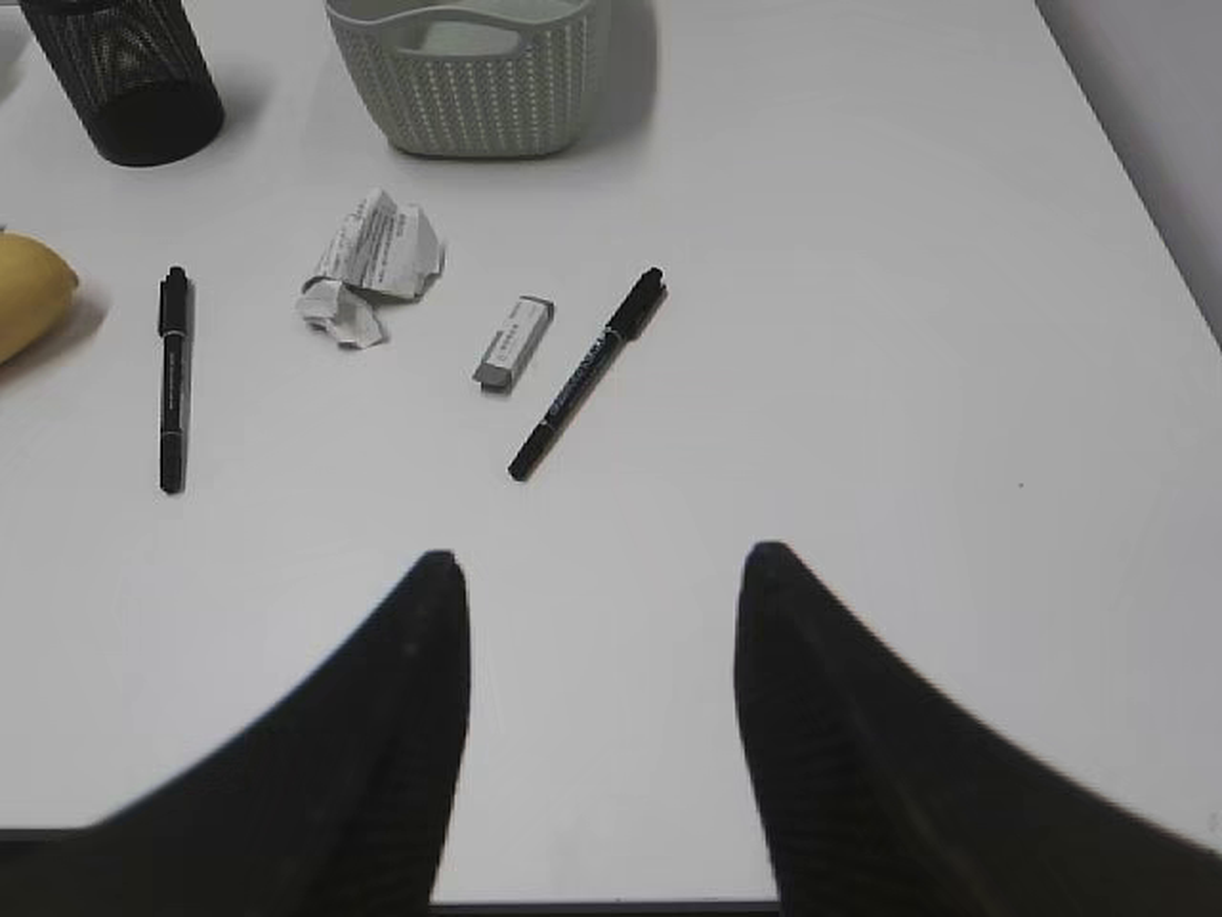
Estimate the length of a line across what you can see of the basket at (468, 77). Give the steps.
True span ≈ 13.1 cm
Opposite edges: (354, 79), (600, 79)
Span in pixels = 600 - 354 = 246 px
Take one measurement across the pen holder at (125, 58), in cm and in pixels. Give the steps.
True span ≈ 7.3 cm
Opposite edges: (68, 93), (195, 42)
Span in pixels = √((195 - 68)² + (93 - 42)²) = 137 px
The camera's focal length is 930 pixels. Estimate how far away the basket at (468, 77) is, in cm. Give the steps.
Depth = focal length × true span / span in pixels = 930 × 13.1 / 246 = 49.5 cm
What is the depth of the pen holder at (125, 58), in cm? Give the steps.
Depth = focal length × true span / span in pixels = 930 × 7.3 / 137 = 49.6 cm
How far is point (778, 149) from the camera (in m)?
0.538
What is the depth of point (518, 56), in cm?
47.4
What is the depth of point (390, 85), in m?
0.494
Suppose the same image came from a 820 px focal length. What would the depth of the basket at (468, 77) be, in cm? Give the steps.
Depth = focal length × true span / span in pixels = 820 × 13.1 / 246 = 43.7 cm
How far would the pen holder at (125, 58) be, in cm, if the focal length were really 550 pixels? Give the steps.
Depth = focal length × true span / span in pixels = 550 × 7.3 / 137 = 29.3 cm
